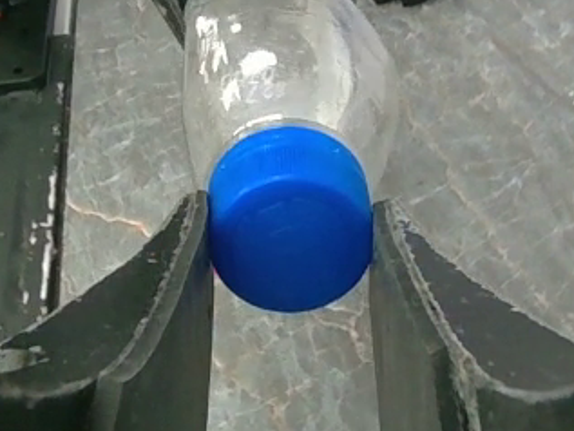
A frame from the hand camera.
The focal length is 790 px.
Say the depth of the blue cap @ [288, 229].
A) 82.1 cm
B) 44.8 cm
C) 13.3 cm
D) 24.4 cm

C)

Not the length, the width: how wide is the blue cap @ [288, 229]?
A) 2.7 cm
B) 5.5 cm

A)

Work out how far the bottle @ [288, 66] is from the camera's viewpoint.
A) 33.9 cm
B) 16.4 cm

B)

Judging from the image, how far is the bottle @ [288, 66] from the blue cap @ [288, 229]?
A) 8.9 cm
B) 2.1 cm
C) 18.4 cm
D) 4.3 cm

D)

